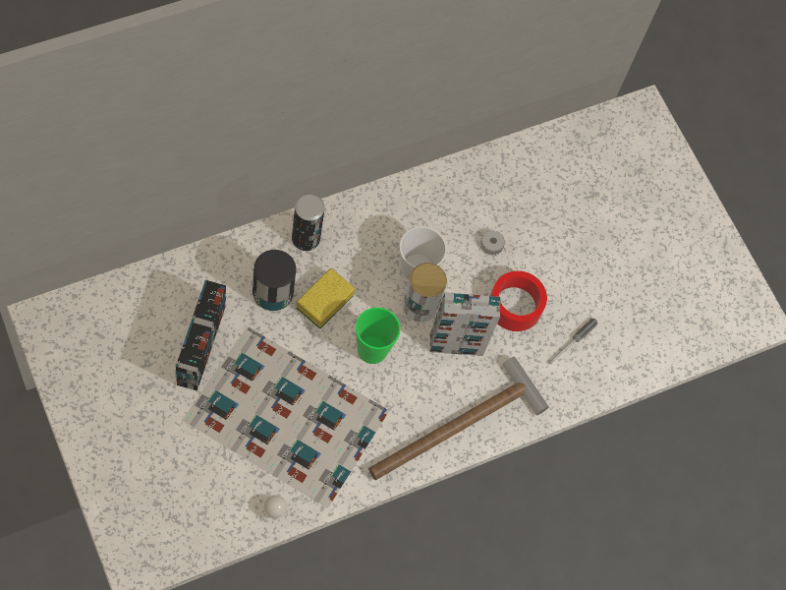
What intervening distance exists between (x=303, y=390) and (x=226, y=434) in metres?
0.156

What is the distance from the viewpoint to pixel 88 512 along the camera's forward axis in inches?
99.74

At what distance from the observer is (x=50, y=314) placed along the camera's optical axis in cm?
266.9

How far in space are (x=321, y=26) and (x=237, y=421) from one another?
698mm

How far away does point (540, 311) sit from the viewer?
8.925ft

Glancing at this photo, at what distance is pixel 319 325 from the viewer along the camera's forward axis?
2701 mm

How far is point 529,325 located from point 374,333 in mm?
282

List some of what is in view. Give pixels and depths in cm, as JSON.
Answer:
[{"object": "ball", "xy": [275, 506], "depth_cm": 253.2}, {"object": "screwdriver", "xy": [579, 335], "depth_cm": 274.5}]

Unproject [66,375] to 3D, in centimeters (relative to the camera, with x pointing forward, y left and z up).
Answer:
(262.6, 56.9, -14.0)

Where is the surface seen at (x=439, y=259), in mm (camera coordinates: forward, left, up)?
(2735, -85, 65)

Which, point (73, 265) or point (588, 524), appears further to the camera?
point (588, 524)

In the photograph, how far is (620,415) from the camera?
3412 millimetres

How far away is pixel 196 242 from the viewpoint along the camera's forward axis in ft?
9.038

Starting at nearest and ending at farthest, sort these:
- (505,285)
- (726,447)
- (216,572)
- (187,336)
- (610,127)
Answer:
1. (187,336)
2. (505,285)
3. (610,127)
4. (216,572)
5. (726,447)

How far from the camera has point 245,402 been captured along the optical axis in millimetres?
2641

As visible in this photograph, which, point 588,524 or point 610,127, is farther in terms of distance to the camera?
point 588,524

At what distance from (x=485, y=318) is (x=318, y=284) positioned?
0.330 meters

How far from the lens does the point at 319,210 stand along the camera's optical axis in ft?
8.719
